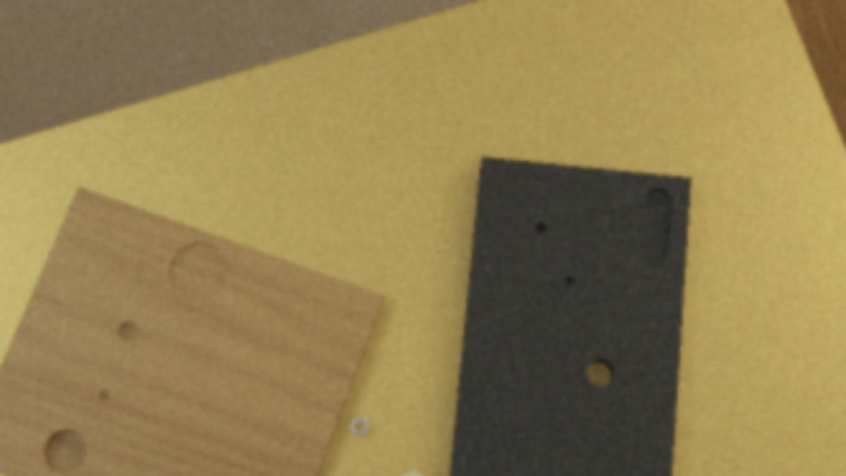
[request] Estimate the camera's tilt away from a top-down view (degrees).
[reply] about 14 deg
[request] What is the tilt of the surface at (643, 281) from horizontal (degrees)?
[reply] about 0 deg
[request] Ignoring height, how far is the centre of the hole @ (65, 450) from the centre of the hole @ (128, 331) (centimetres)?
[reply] about 8 cm
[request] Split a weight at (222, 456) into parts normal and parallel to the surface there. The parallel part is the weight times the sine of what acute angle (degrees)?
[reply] about 0 deg
